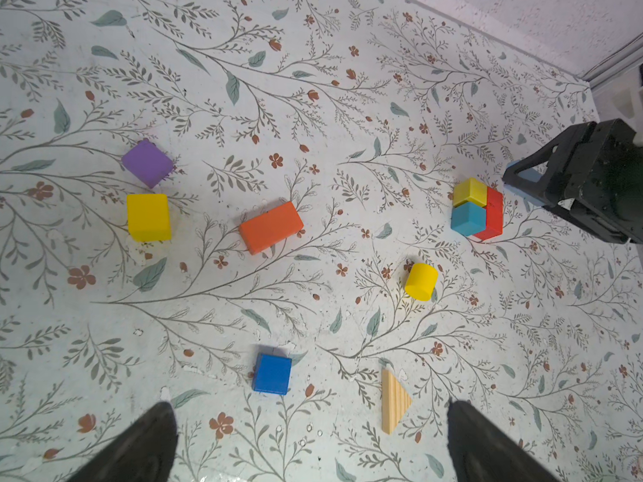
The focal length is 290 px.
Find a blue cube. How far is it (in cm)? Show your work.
Position in the image: (272, 377)
Edge pixels: (255, 371), (289, 377)
Size in the image = √((289 − 255)² + (377 − 371)²) = 35 px
Real size ≈ 3.0 cm
Distance from the camera = focal length × real size / size in the image = 290 × 3.0 / 35 = 24.9 cm
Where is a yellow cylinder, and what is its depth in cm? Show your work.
Position in the image: (423, 276)
Edge pixels: (415, 298), (427, 265)
Size in the image = √((427 − 415)² + (298 − 265)²) = 35 px
Real size ≈ 3.9 cm
Distance from the camera = focal length × real size / size in the image = 290 × 3.9 / 35 = 32.3 cm
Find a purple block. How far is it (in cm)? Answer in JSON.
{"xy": [146, 161], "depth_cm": 26.1}
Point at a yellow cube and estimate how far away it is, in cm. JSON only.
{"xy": [149, 220], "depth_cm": 23.7}
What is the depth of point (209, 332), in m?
0.260
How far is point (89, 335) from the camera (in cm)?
23.0
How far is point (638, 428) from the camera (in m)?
0.436
